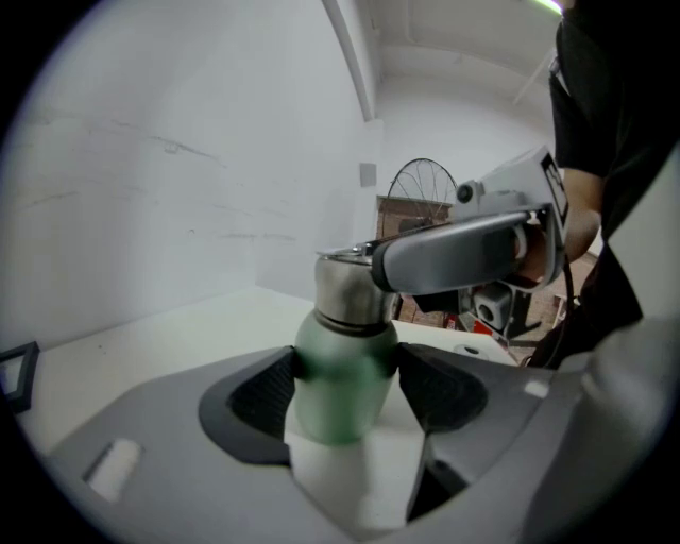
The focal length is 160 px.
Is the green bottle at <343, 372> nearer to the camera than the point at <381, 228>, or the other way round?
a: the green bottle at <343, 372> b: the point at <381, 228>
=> a
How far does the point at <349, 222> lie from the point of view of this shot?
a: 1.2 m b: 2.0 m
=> a
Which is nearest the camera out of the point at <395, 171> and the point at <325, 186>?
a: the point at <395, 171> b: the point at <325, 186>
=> b
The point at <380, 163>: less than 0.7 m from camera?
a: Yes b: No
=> b
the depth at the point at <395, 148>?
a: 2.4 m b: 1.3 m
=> b
